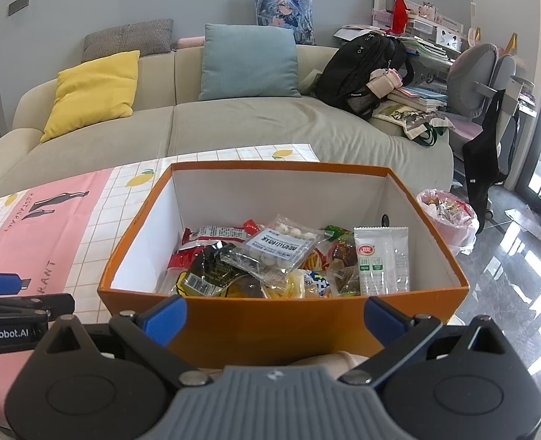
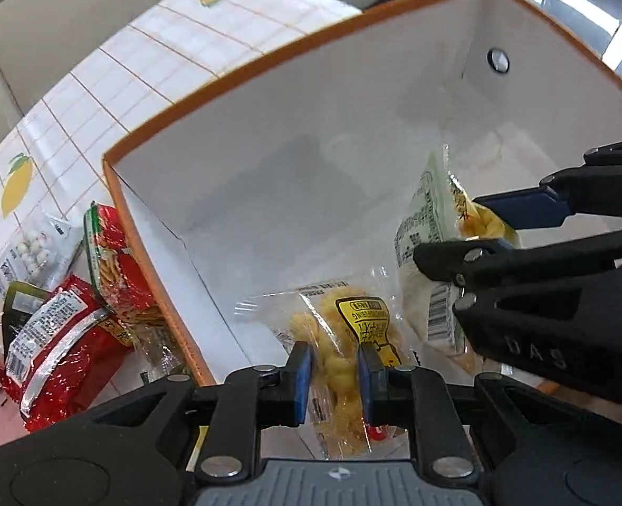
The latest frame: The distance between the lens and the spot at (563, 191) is 13.8 cm.
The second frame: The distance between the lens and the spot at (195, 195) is 26.0 cm.
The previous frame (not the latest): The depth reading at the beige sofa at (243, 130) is 78.6 cm.
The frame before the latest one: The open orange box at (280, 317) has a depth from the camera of 18.3 cm.
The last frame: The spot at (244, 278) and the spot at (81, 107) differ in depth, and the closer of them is the spot at (244, 278).
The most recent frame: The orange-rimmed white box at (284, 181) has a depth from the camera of 29.4 cm.
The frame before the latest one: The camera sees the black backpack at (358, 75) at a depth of 96.9 cm.
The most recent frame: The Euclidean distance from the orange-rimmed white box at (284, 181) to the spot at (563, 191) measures 20.1 cm.
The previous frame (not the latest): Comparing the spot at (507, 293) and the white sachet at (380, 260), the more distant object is the spot at (507, 293).
